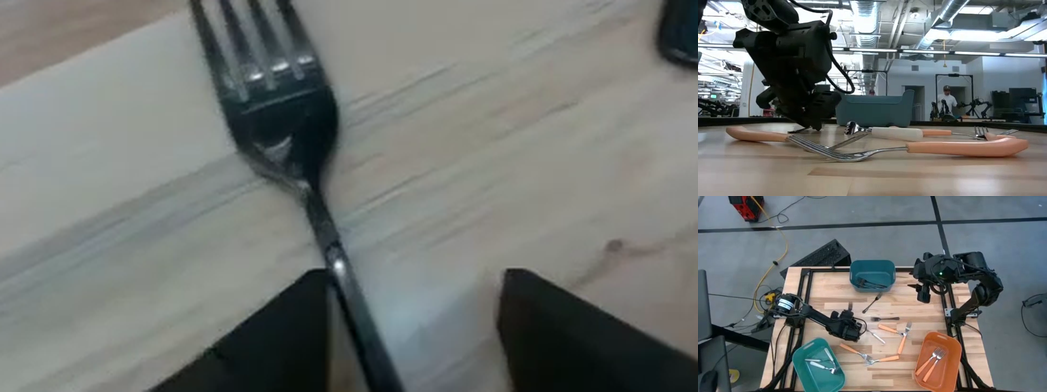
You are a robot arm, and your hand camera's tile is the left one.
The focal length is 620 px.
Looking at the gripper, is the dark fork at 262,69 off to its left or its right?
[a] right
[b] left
b

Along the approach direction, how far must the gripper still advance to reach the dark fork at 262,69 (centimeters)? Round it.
2 centimetres

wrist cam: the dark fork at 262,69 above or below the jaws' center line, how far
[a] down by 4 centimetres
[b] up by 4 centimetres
b

